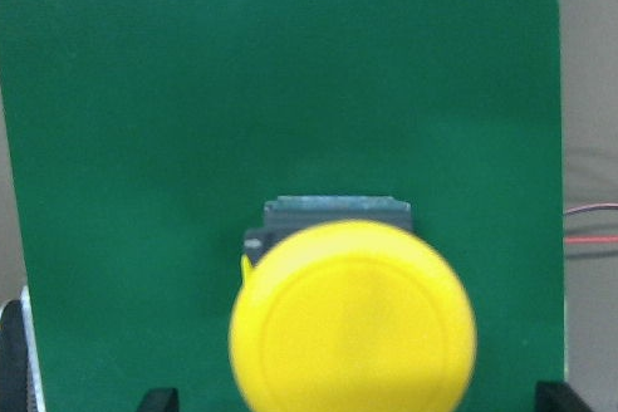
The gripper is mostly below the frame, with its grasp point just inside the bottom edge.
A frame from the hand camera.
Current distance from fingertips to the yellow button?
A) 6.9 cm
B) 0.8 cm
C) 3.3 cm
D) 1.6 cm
C) 3.3 cm
